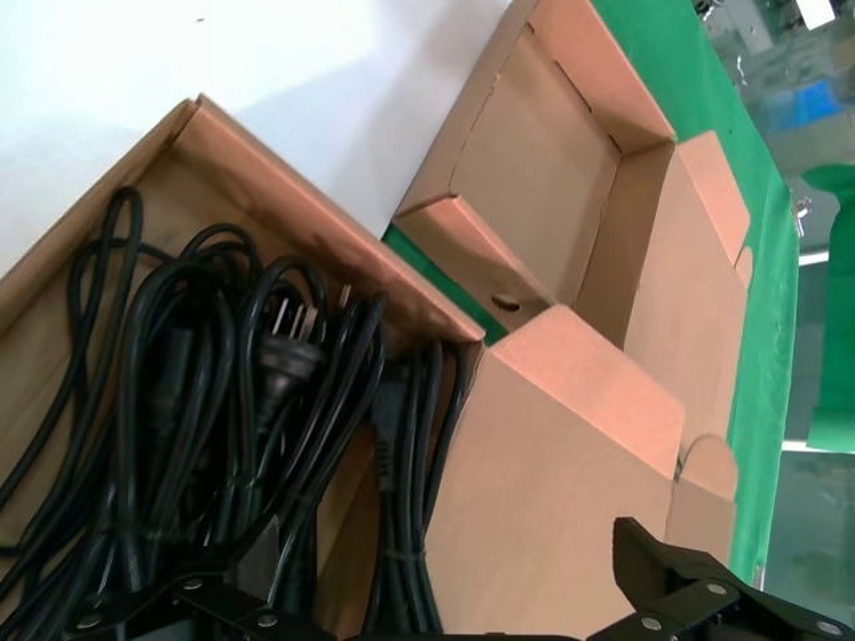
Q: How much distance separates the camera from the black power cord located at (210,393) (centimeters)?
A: Estimated at 19.9 centimeters.
